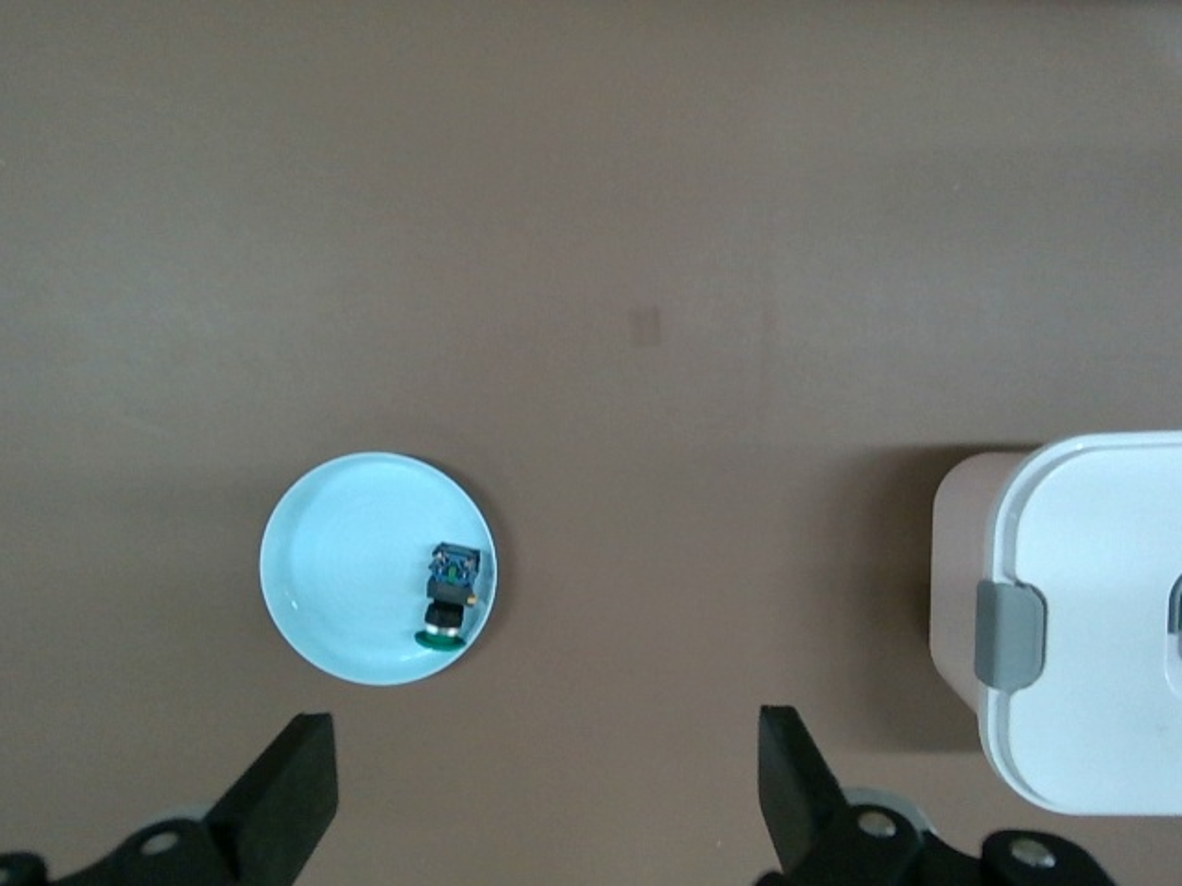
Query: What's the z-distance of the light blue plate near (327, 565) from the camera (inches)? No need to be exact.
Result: 23
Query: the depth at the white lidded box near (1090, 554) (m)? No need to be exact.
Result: 0.42
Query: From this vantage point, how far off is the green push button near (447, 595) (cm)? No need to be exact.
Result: 54
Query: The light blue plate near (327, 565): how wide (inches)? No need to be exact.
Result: 7
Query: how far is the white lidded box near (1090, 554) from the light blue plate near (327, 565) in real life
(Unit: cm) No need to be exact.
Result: 53
